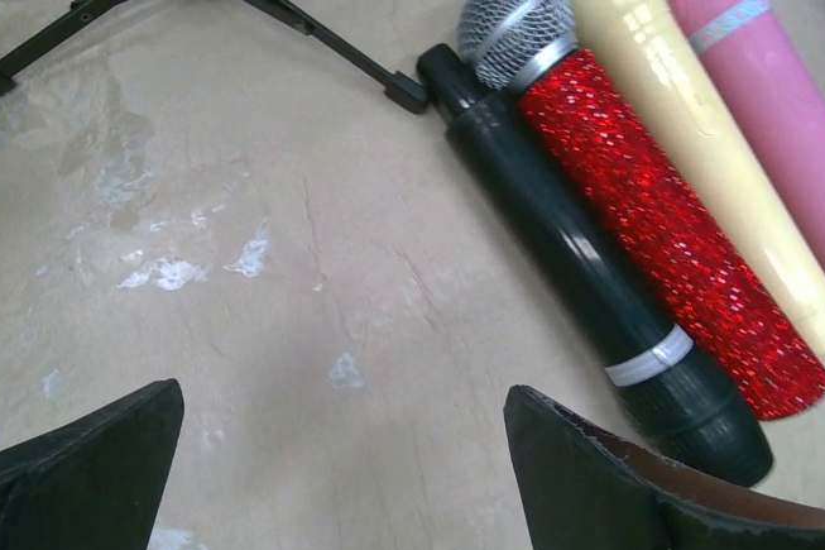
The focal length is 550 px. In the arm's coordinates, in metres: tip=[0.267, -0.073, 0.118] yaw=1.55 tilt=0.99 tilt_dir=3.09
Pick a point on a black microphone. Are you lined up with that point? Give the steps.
Black microphone: pixel (687, 411)
Where the gripper would land if it went straight down: (343, 392)
Offset right in the picture ≈ 0.142 m
Offset up in the picture ≈ -0.007 m
Picture right, in the arm's axes = (cos(yaw), sin(yaw)) = (cos(1.55), sin(1.55)) = (0.021, 1.000)
Picture up, in the arm's axes = (-sin(yaw), cos(yaw)) = (-1.000, 0.021)
Move = offset right × picture right + offset up × picture up = 0.142 × (0.021, 1.000) + (-0.007) × (-1.000, 0.021) = (0.010, 0.142) m
Goal = tip + move = (0.267, -0.073) + (0.010, 0.142) = (0.277, 0.069) m
Length of the move = √(0.010² + 0.142²) = 0.142 m
Lined up (within 0.02 m)? 0.142 ≥ 0.02, so no
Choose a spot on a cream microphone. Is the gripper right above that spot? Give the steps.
Cream microphone: pixel (636, 41)
Where the gripper would land if it went straight down: (343, 392)
Offset right in the picture ≈ 0.130 m
Offset up in the picture ≈ 0.157 m
Picture right, in the arm's axes = (cos(yaw), sin(yaw)) = (cos(1.55), sin(1.55)) = (0.021, 1.000)
Picture up, in the arm's axes = (-sin(yaw), cos(yaw)) = (-1.000, 0.021)
Move = offset right × picture right + offset up × picture up = 0.130 × (0.021, 1.000) + 0.157 × (-1.000, 0.021) = (-0.154, 0.133) m
Goal = tip + move = (0.267, -0.073) + (-0.154, 0.133) = (0.113, 0.060) m
Length of the move = √((-0.154)² + 0.133²) = 0.203 m
Lined up (within 0.02 m)? 0.203 ≥ 0.02, so no
